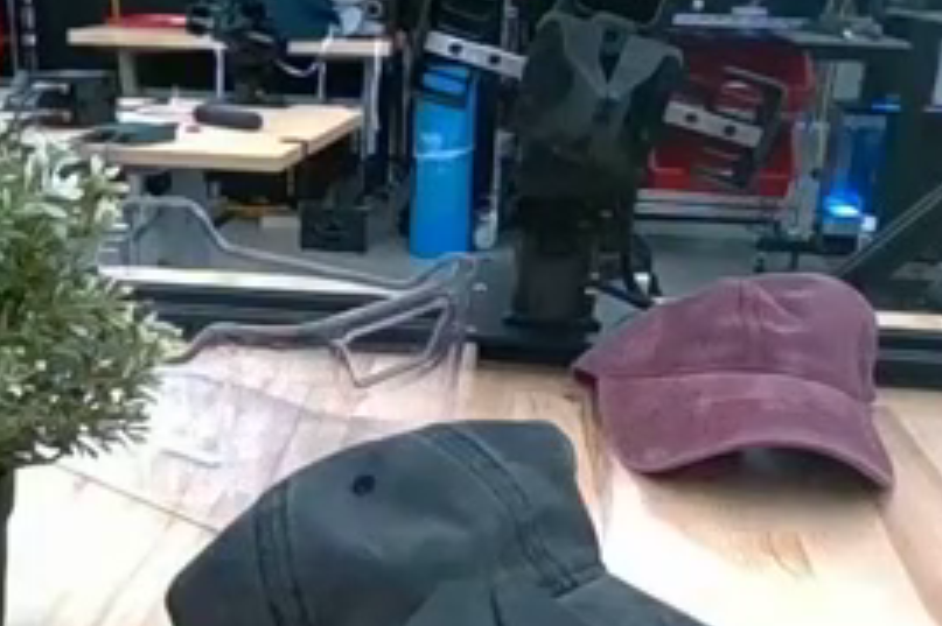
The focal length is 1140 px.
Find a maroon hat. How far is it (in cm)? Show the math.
Location: (726, 375)
Edge pixels: (583, 379), (870, 379)
Apparent size = 870 - 583 = 287 px
True size ≈ 16.5 cm
Depth = focal length * true size / apparent size = 1140 * 16.5 / 287 = 65.5 cm
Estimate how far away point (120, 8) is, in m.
5.397
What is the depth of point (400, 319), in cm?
80.9
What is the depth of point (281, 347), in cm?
78.6
